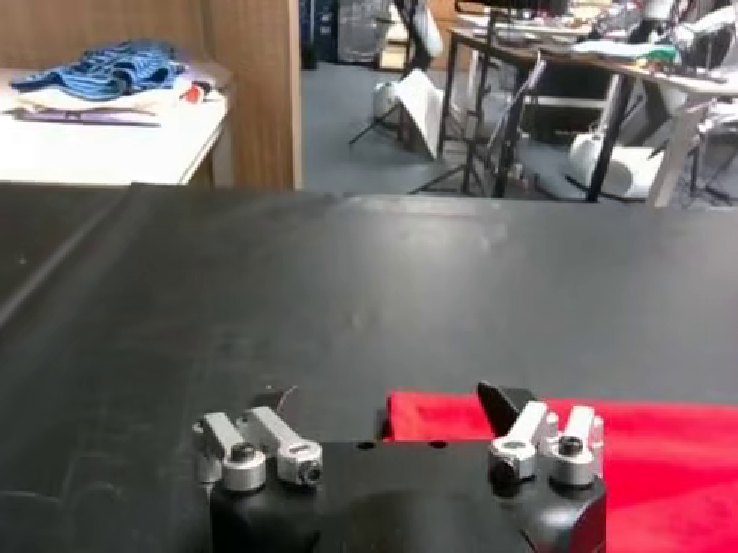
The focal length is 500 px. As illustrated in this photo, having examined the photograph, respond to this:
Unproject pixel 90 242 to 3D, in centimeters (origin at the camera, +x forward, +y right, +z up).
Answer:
(42.2, -23.8, 2.9)

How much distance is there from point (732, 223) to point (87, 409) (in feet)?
2.14

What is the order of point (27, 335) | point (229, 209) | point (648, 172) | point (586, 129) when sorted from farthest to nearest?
point (586, 129)
point (648, 172)
point (229, 209)
point (27, 335)

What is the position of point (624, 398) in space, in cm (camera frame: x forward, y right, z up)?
(31.0, 16.2, -7.8)

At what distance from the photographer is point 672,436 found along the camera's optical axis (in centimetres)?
26.7

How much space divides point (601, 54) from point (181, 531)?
6.467ft

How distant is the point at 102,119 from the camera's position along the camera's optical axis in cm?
71.0

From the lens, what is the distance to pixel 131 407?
27.5 cm

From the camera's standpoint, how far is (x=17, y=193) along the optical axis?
495mm

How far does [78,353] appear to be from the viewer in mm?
308

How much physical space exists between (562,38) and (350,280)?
8.737 ft

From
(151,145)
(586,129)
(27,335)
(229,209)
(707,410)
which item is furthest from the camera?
(586,129)

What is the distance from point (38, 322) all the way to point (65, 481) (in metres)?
0.14

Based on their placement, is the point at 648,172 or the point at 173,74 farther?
the point at 648,172

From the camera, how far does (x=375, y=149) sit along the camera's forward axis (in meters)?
3.29

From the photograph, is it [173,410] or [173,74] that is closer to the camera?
[173,410]

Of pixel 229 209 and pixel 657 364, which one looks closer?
pixel 657 364

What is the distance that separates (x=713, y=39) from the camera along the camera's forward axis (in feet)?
7.22

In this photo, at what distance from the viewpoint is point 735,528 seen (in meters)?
0.22

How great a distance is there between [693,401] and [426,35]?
369.2cm

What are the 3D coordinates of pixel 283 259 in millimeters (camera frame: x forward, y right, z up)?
(423, -73, 15)

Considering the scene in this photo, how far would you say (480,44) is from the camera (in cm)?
235.3

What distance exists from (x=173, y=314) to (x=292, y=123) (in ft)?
2.14
